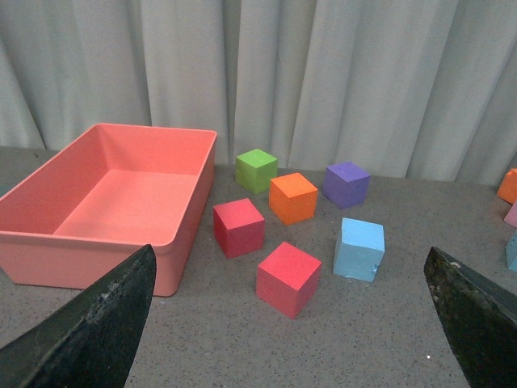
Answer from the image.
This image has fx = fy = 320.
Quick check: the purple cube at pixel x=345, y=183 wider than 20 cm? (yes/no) no
